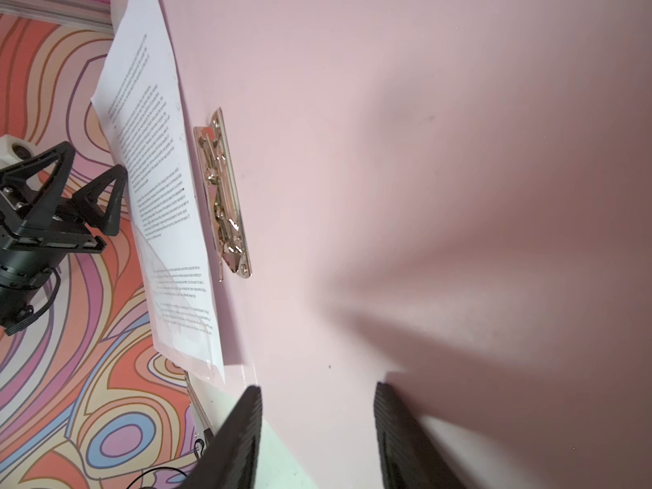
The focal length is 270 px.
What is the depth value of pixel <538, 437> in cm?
6
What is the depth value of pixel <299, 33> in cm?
9
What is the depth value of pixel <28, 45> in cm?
48
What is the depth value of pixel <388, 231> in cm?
8
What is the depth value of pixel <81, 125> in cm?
53
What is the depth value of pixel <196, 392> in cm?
52
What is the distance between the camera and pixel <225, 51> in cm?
13
